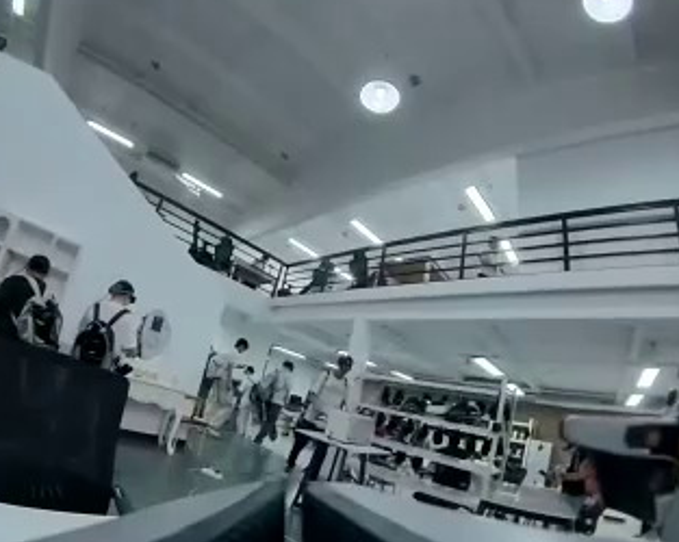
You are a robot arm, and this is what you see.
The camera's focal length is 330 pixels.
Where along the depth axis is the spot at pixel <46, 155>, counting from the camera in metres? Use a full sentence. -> The spot at pixel <46, 155> appears at a camera distance of 2.71 m.
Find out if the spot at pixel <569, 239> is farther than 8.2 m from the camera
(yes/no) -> No
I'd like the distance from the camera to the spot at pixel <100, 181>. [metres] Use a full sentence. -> Looking through the camera, the spot at pixel <100, 181> is about 3.18 m away.
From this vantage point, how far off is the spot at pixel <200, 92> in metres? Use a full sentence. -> The range from the camera to the spot at pixel <200, 92> is 6.09 m.
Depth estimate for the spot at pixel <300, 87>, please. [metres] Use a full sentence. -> Along the camera's viewing axis, the spot at pixel <300, 87> is 5.75 m out.
